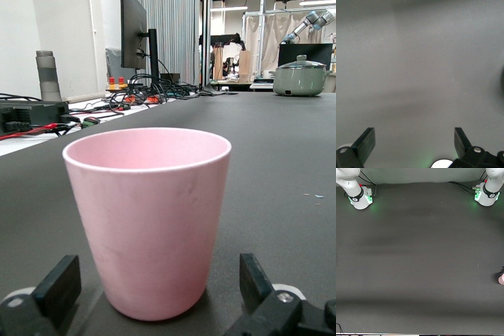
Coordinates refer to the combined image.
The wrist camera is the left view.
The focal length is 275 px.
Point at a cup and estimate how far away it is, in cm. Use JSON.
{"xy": [148, 208], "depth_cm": 9.9}
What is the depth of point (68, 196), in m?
0.27
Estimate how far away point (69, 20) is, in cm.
249.1
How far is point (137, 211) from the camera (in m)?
0.10
